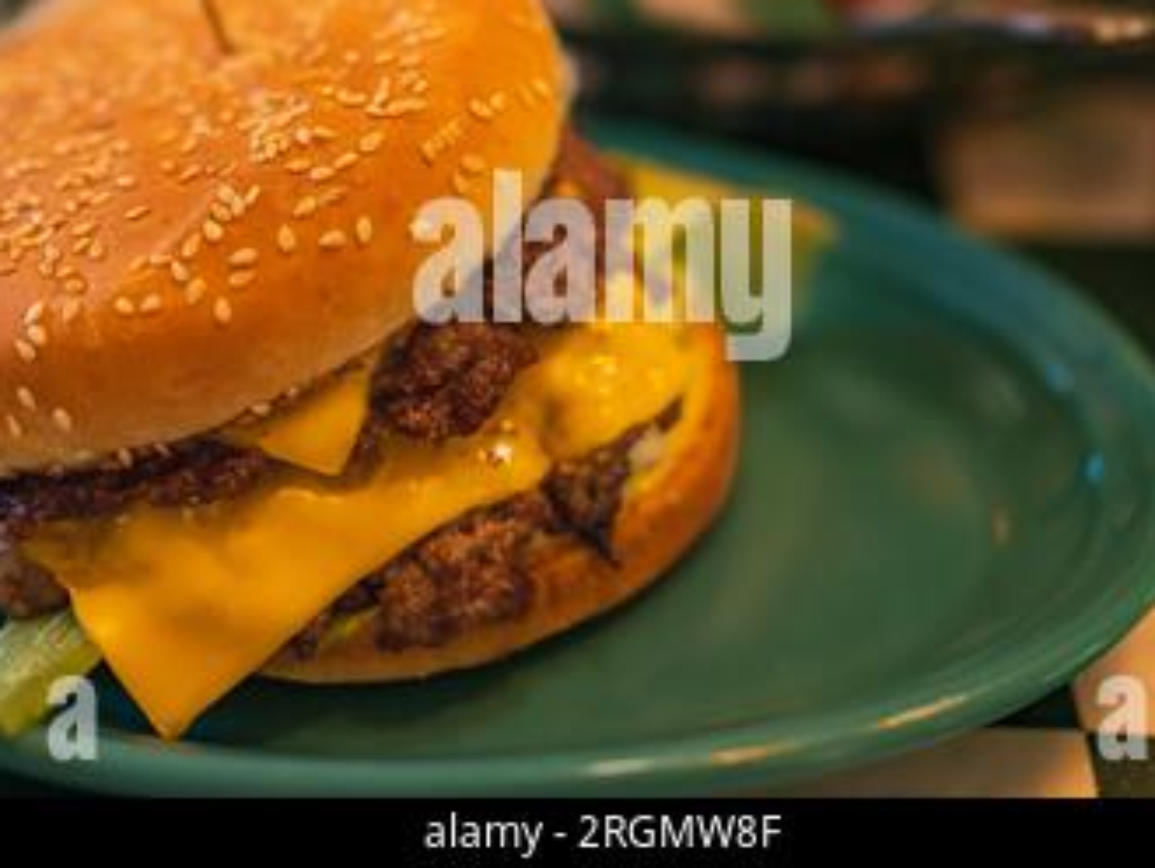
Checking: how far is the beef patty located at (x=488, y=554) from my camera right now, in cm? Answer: Maybe 37.0 cm.
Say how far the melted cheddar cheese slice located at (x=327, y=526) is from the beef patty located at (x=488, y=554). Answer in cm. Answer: They're about 2.3 cm apart.
